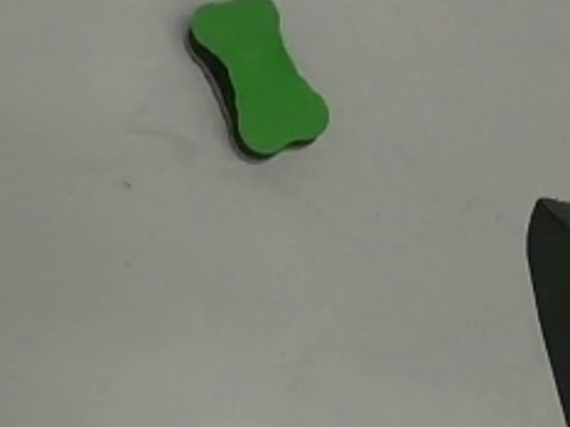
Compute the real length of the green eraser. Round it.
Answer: I'd put the green eraser at 7 cm.
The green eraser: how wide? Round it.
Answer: Roughly 3 cm.
